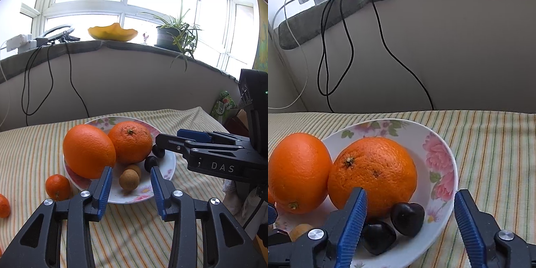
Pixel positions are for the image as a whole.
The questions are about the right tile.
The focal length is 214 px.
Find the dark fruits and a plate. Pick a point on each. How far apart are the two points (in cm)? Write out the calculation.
Dark fruits: pixel (407, 218), depth ≈ 13.4 cm
Plate: pixel (442, 155), depth ≈ 18.2 cm
Gap across the image ≈ 4.8 cm
Depth gap = 18.2 - 13.4 = 4.8 cm
Distance = sqrt(gap across the image^2 + depth gap^2) = sqrt(4.8^2 + 4.8^2) = 6.8 cm
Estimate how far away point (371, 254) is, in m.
0.141
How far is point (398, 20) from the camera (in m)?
0.346
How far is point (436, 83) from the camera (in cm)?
41.4
